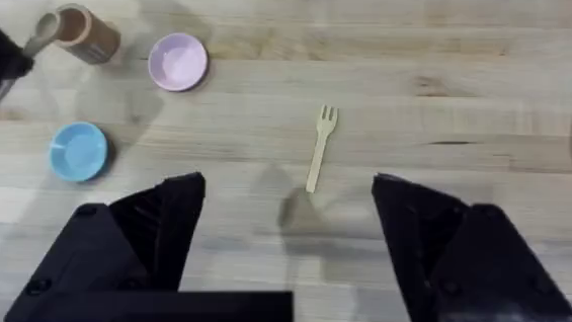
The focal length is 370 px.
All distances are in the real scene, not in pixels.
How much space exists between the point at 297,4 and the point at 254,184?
0.246m

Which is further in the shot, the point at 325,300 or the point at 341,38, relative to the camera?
the point at 341,38

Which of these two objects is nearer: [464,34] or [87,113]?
[464,34]

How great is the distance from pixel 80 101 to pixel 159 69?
11.9cm

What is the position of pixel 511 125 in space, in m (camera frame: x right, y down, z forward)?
(0.275, -0.044, 0.449)

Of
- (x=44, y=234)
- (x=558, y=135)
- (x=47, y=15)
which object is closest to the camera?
(x=47, y=15)

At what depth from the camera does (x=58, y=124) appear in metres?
0.500

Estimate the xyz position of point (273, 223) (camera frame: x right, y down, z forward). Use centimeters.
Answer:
(-1.5, 7.7, 46.0)

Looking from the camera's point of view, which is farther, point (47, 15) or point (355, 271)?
point (355, 271)

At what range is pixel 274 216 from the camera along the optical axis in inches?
18.14

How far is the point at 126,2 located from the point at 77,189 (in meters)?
0.265

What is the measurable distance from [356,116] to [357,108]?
11 millimetres

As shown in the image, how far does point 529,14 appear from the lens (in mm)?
463

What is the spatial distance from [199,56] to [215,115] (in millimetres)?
82

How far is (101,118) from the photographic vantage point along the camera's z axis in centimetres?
49.5

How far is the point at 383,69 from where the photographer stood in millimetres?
470

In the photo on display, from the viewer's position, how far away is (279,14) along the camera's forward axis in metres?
0.491

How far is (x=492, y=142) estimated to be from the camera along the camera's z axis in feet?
1.471

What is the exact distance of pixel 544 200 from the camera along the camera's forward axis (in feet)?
1.429

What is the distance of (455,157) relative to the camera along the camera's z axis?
17.71 inches

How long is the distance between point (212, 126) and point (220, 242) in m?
0.149

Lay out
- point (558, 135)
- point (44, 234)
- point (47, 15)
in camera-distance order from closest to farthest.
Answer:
point (47, 15)
point (558, 135)
point (44, 234)

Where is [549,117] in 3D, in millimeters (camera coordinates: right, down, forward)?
(319, -52, 446)
